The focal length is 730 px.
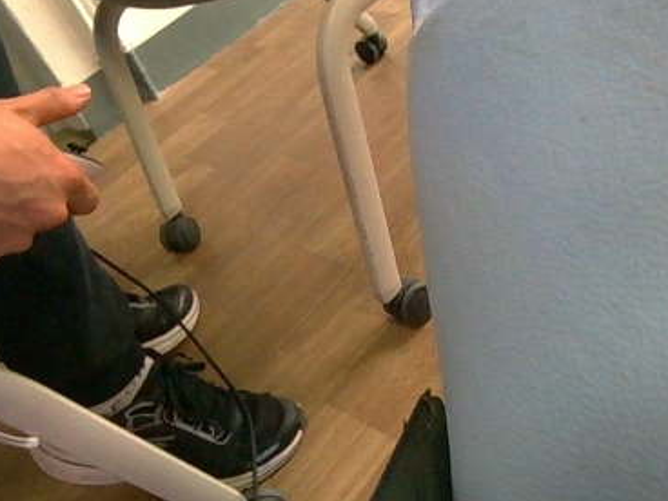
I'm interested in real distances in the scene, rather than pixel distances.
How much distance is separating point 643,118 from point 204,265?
1074mm

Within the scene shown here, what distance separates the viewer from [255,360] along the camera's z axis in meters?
0.902

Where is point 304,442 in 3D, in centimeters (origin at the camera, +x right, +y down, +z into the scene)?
(-3.2, 20.6, 78.2)

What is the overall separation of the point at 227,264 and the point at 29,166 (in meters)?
0.670

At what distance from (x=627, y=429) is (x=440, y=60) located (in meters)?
0.042

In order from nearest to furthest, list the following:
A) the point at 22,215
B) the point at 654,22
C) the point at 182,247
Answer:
1. the point at 654,22
2. the point at 22,215
3. the point at 182,247

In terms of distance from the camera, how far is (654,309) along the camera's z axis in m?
0.060

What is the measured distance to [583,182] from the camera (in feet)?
0.213

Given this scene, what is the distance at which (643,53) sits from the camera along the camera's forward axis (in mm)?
62

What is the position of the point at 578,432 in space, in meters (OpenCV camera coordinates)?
(0.022, 0.017, 0.065)

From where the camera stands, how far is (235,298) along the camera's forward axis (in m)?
1.014

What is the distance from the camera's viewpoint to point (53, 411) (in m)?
0.559

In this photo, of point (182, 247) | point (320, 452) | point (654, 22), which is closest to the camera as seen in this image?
point (654, 22)

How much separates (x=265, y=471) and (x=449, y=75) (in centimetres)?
73.3

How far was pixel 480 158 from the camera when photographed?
0.074 meters

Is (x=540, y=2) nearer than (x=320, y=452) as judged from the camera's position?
Yes

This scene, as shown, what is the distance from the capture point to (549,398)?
0.220 feet

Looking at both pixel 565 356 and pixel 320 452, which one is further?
pixel 320 452

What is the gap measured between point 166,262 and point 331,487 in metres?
0.551

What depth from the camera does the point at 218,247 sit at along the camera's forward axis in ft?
3.714

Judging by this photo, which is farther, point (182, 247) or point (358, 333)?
point (182, 247)

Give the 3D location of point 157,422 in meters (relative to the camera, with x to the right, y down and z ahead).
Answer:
(-0.175, 0.171, 0.734)

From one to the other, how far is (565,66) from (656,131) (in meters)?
0.011
